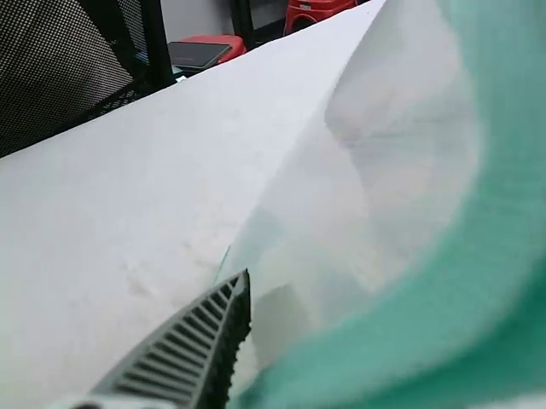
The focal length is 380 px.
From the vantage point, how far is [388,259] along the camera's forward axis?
231 millimetres

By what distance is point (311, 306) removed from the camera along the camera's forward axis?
0.709 ft

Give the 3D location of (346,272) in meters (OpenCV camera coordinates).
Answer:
(0.043, 0.039, 0.229)

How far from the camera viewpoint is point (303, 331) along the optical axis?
20.7cm

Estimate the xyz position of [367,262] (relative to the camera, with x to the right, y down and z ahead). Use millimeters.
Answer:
(56, 33, 232)

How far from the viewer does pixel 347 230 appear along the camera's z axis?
24.9cm

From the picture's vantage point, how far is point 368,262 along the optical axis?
0.232 m

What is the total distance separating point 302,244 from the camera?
0.818 feet

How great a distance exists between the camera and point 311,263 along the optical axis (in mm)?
237

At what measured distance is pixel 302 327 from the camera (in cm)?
20.8

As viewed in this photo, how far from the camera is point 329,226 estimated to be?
25.5 centimetres

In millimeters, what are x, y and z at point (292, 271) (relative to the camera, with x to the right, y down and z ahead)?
(11, 40, 235)
